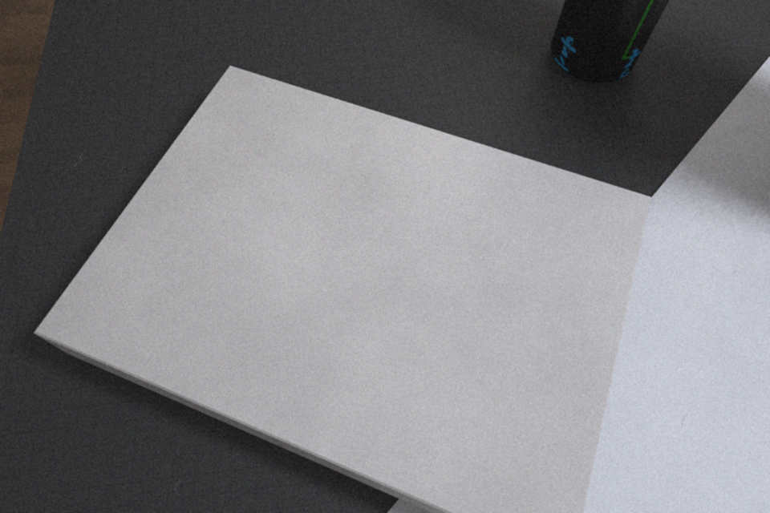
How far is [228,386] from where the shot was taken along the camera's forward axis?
0.22 meters

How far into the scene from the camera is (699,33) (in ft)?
1.18

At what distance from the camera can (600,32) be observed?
304 mm

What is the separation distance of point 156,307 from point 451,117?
19.4 cm

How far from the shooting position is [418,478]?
0.20m

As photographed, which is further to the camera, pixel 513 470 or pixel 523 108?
pixel 523 108

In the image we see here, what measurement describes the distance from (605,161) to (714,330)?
0.350ft

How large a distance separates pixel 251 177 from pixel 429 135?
0.09 m

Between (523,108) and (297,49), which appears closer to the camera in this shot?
(523,108)

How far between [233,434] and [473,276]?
4.98 inches

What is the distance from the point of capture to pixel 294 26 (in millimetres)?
362

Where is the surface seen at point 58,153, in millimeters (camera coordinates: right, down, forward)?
(-185, -58, 313)

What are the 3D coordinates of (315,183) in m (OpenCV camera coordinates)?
(-0.033, -0.035, 0.265)

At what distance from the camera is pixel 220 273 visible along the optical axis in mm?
243

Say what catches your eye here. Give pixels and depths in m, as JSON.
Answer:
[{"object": "box", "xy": [369, 297], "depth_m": 0.238}]

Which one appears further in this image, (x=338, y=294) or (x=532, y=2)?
(x=532, y=2)

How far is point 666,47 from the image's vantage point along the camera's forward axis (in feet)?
1.16

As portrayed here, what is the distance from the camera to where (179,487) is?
0.762 feet
